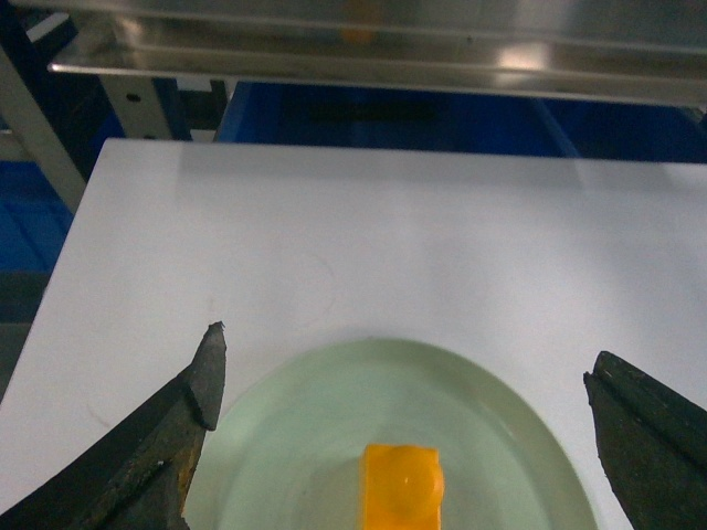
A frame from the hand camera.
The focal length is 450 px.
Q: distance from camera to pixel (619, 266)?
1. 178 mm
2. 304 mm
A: 2
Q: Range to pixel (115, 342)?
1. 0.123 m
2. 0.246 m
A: 2
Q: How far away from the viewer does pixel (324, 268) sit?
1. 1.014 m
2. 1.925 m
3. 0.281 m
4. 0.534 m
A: 3
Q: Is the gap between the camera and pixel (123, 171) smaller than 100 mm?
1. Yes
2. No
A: 2
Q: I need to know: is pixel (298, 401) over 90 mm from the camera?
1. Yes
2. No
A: 1
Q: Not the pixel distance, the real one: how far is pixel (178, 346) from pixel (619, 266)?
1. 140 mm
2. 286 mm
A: 2
